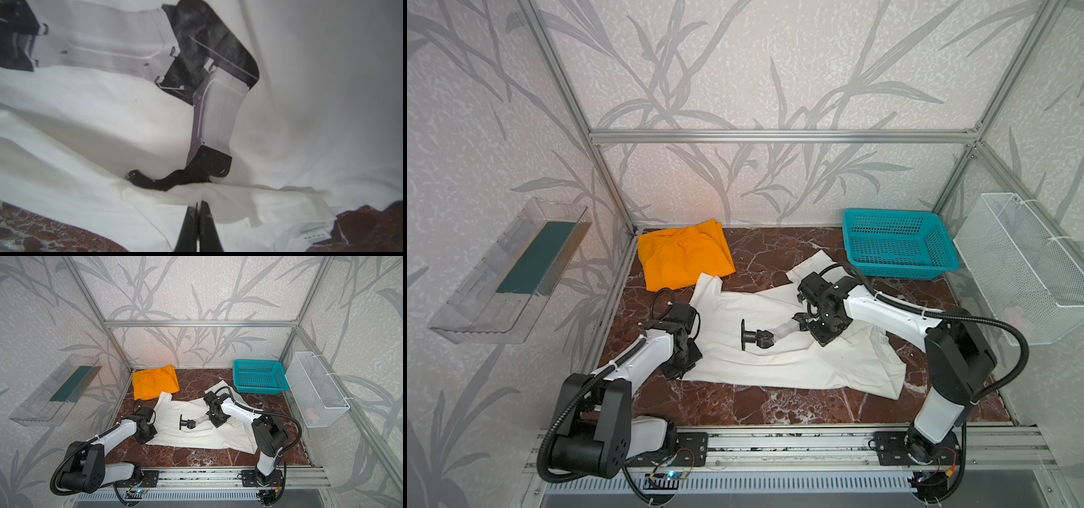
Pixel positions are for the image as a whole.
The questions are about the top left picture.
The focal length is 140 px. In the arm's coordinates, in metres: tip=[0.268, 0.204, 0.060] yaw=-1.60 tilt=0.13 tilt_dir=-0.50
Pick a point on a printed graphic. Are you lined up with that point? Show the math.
Printed graphic: pixel (213, 114)
Going straight down, the gripper lands at: (191, 163)
Offset right in the image ≈ 0.020 m
Offset up in the image ≈ 0.047 m
Image right, in the arm's axes = (cos(yaw), sin(yaw)) = (cos(-1.60), sin(-1.60)) = (-0.029, -1.000)
Image up, in the arm's axes = (-sin(yaw), cos(yaw)) = (1.000, -0.029)
Move = offset right × image right + offset up × image up = 0.020 × (-0.029, -1.000) + 0.047 × (1.000, -0.029) = (0.046, -0.021) m
Goal = tip + move = (0.268, 0.204) + (0.046, -0.021) = (0.314, 0.183) m
Distance to move = √(0.046² + (-0.021)²) = 0.051 m
Lined up (within 0.02 m)? 0.051 ≥ 0.02, so no
